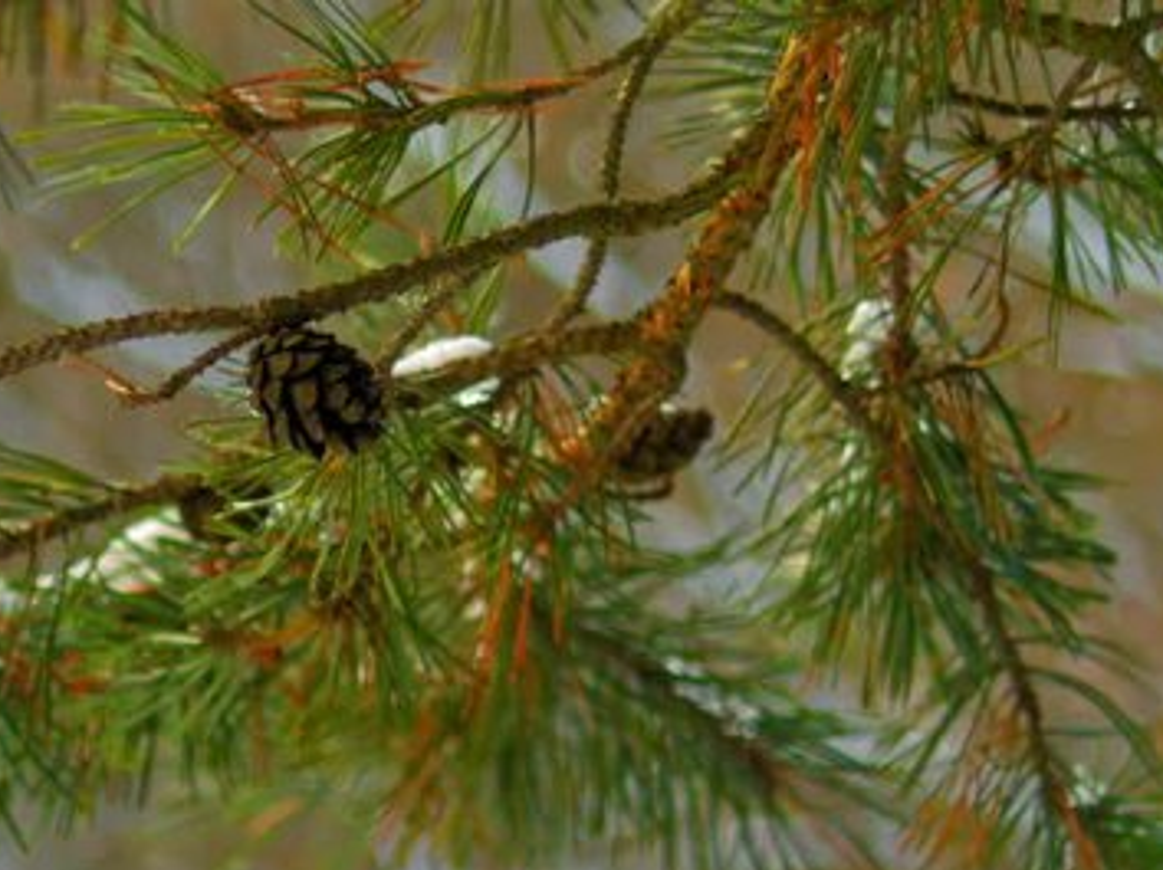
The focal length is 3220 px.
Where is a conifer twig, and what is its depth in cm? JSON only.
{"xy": [294, 303], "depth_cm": 82.6}
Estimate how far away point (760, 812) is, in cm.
123.0
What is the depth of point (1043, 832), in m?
1.177
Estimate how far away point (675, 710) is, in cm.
118.8
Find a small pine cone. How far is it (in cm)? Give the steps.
Pixel: (313, 392)
Edges: (254, 346), (376, 438)
Size in the image = √((376 − 254)² + (438 − 346)²) = 153 px
Physical size ≈ 4.0 cm
Depth = focal length × physical size / size in the image = 3220 × 4.0 / 153 = 84.2 cm
